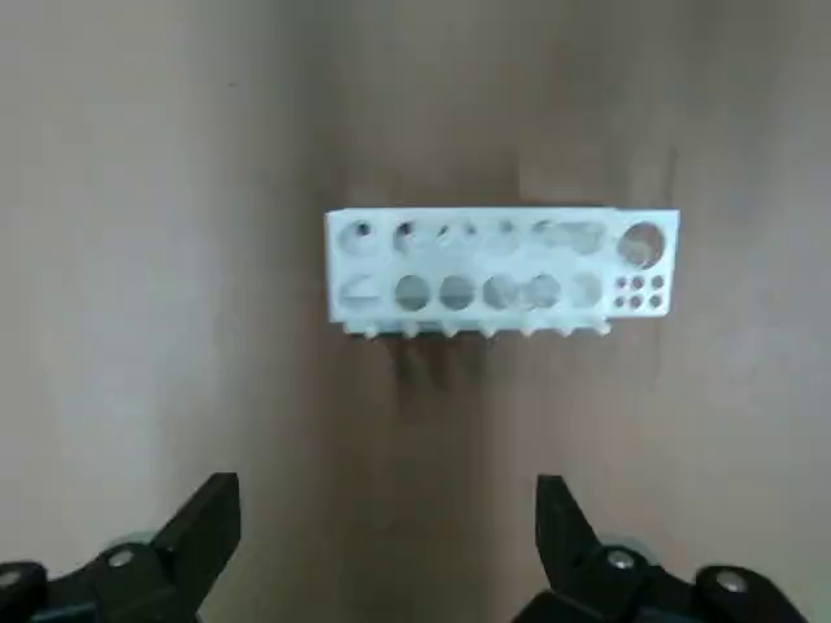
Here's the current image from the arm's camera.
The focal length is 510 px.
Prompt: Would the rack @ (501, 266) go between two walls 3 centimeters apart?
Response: no

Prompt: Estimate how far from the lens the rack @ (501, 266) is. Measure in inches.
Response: 12.3 inches

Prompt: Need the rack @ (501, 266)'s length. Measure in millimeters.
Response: 222 millimeters

